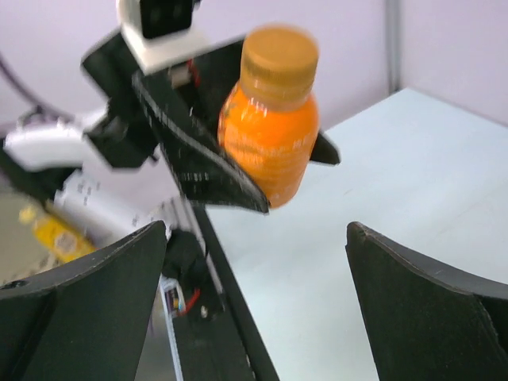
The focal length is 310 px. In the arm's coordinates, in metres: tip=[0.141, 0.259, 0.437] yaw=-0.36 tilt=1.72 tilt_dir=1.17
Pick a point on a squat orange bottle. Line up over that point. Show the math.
Squat orange bottle: at (268, 121)
Spot straight below the gripper: below the image
Gap right in the image ≈ 0.014 m
Gap up in the image ≈ 0.053 m
Image right, in the arm's axes = (cos(yaw), sin(yaw)) = (cos(-0.36), sin(-0.36)) = (0.936, -0.352)
Image up, in the arm's axes = (-sin(yaw), cos(yaw)) = (0.352, 0.936)
Move = gap right × image right + gap up × image up = 0.014 × (0.936, -0.352) + 0.053 × (0.352, 0.936) = (0.032, 0.045) m
Goal = tip + move = (0.141, 0.259) + (0.032, 0.045) = (0.173, 0.304) m
Distance to move = √(0.032² + 0.045²) = 0.055 m
Lined up before moving (within 0.02 m)? 0.055 ≥ 0.02, so no
